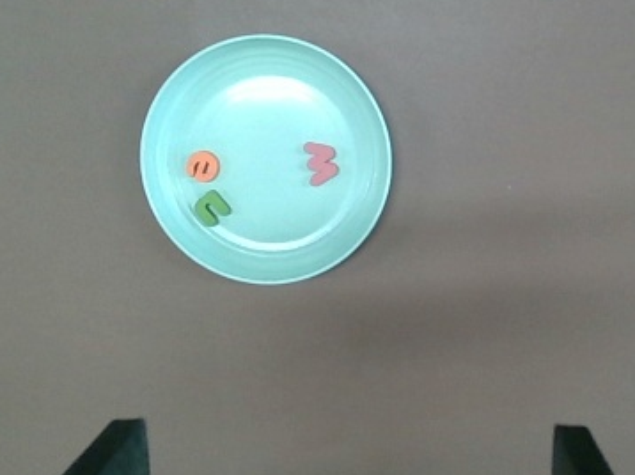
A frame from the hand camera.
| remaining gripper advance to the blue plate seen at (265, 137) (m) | 0.404 |
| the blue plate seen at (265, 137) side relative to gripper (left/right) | left |
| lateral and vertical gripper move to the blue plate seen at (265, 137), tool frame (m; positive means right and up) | (-0.096, 0.055) |
